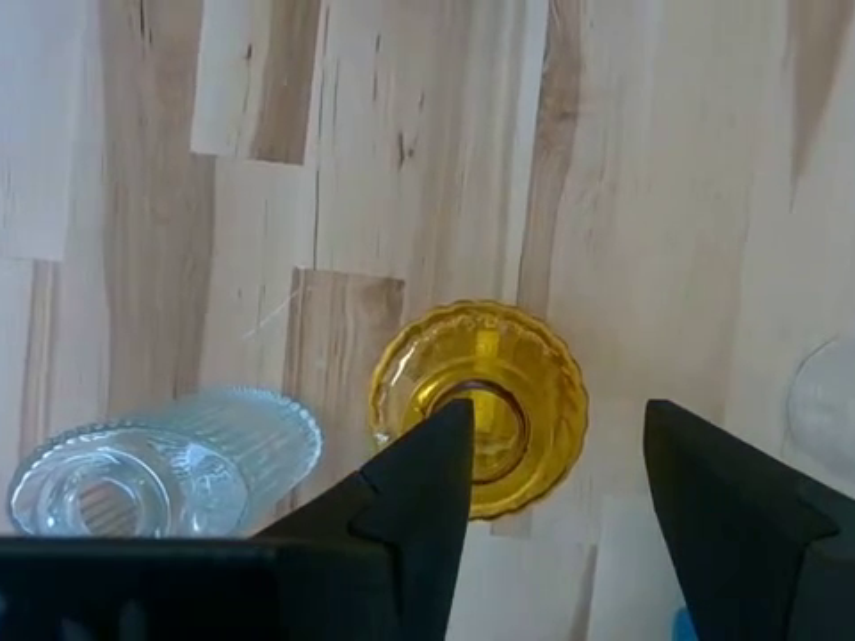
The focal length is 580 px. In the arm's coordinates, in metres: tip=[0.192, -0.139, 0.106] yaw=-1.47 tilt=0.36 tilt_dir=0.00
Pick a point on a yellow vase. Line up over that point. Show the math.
Yellow vase: at (478, 353)
Going straight down, the gripper lands at: (552, 404)
Offset right in the picture ≈ -0.019 m
Offset up in the picture ≈ 0.013 m
Picture right, in the arm's axes = (cos(yaw), sin(yaw)) = (cos(-1.47), sin(-1.47)) = (0.101, -0.995)
Picture up, in the arm's axes = (-sin(yaw), cos(yaw)) = (0.995, 0.101)
Move = offset right × picture right + offset up × picture up = -0.019 × (0.101, -0.995) + 0.013 × (0.995, 0.101) = (0.011, 0.020) m
Target = tip + move = (0.192, -0.139) + (0.011, 0.020) = (0.203, -0.119) m
Length of the move = √(0.011² + 0.020²) = 0.023 m
Lined up to begin with (within 0.02 m)? 0.023 ≥ 0.02, so no
